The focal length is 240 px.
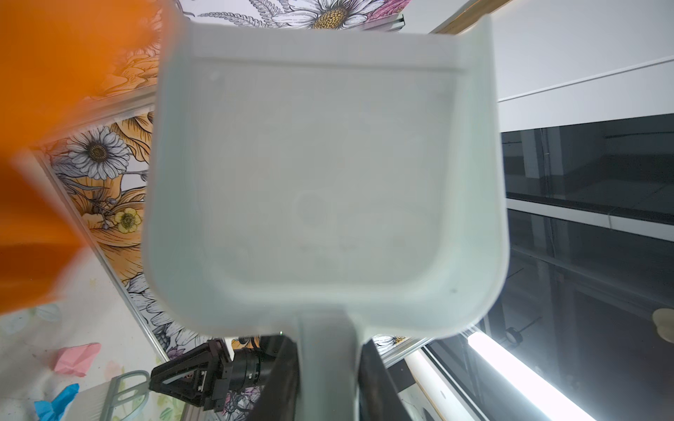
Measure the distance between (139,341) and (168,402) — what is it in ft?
0.518

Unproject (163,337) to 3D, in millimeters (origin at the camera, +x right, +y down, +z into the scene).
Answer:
(-481, 368, 692)

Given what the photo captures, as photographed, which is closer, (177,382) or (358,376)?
(358,376)

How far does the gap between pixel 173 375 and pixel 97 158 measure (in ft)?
1.738

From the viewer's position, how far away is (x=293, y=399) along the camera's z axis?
0.071m

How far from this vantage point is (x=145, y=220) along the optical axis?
0.277 ft

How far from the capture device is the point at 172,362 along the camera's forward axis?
1.219ft

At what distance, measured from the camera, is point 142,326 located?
1.940ft

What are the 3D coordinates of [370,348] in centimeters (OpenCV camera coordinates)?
(1.4, 4.6, 7.9)

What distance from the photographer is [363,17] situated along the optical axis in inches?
24.28

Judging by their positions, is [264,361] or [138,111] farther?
[138,111]

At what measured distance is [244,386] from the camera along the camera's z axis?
404 mm

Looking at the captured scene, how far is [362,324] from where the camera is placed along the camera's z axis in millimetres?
80

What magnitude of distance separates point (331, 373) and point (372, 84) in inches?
3.62

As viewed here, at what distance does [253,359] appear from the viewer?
0.418 meters

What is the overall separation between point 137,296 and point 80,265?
8.37 inches

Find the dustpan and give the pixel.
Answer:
(328, 174)

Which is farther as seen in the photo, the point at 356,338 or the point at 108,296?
the point at 108,296
